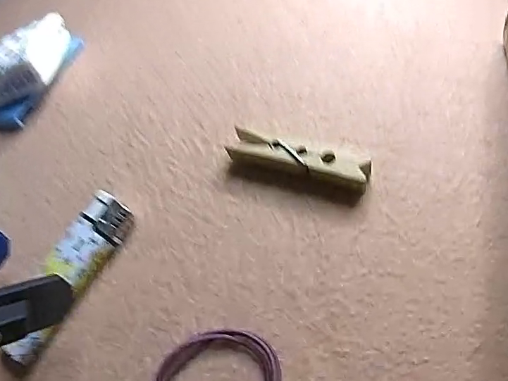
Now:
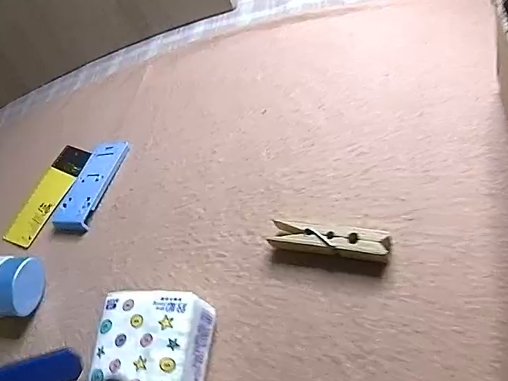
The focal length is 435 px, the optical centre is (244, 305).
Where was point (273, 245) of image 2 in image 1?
[232, 156]
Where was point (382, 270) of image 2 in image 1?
[357, 199]
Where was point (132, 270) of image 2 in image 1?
[65, 174]
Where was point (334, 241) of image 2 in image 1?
[305, 158]
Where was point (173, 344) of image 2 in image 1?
moved
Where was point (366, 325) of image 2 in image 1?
[332, 258]
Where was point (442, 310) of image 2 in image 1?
[422, 254]
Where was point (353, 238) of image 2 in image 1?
[328, 157]
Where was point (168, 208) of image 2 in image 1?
[116, 108]
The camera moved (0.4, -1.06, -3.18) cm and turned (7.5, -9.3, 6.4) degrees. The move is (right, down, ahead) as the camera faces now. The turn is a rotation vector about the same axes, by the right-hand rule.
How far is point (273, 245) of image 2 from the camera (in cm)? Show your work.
Same point in image 1: (232, 156)
Lens distortion: too large to triangulate
Estimated depth ~ 21.8 cm
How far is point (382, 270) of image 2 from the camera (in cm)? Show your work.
Same point in image 1: (357, 199)
Lens distortion: too large to triangulate
Estimated depth ~ 19.2 cm
